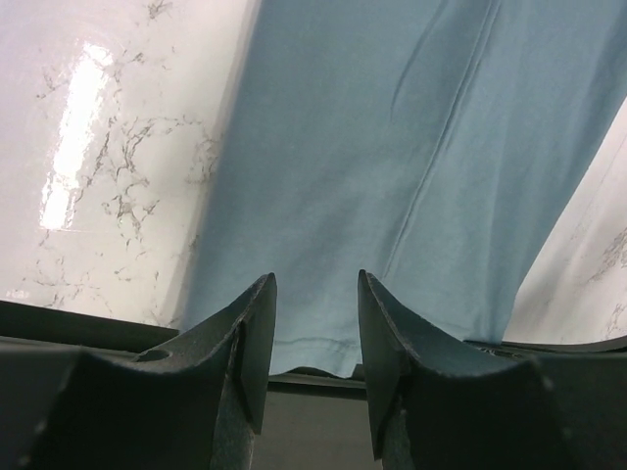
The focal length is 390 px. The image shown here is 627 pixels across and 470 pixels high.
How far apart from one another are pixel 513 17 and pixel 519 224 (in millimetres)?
131

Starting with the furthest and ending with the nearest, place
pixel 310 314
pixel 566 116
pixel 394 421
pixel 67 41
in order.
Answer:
1. pixel 566 116
2. pixel 310 314
3. pixel 67 41
4. pixel 394 421

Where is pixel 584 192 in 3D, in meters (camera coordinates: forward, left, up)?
(0.284, -0.199, 0.033)

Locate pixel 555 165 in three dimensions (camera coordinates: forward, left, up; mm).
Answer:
(262, -164, 49)

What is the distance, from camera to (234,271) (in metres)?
0.204

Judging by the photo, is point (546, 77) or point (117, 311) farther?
point (546, 77)

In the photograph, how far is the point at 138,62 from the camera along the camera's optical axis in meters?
0.158

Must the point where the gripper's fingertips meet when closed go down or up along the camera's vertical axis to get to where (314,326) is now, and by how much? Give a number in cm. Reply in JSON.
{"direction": "down", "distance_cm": 3.6}

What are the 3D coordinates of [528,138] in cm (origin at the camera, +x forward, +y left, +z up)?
(24.6, -13.6, 6.3)

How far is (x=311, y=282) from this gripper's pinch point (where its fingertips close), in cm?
7.4

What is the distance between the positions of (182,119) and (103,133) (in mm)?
33

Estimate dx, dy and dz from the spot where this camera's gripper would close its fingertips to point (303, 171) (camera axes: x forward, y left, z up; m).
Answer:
(0.050, 0.006, 0.052)

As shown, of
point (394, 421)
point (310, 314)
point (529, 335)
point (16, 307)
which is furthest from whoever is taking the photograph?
point (529, 335)

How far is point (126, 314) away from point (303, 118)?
0.132m

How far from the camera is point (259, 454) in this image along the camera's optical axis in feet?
0.807

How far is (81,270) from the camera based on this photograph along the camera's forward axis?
0.579ft

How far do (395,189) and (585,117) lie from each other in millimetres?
151

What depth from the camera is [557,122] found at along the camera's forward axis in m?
0.251

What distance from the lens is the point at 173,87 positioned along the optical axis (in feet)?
0.545

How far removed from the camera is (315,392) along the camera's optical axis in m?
0.252

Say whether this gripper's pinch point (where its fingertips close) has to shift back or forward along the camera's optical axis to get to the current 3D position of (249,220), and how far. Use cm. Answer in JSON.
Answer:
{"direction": "forward", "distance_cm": 4.9}

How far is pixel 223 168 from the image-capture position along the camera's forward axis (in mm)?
185

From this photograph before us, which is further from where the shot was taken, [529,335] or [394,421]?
[529,335]

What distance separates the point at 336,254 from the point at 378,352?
0.429ft

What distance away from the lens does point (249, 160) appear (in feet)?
0.616

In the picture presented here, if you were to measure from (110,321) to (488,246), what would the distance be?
0.769 feet

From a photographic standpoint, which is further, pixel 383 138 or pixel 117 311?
pixel 383 138
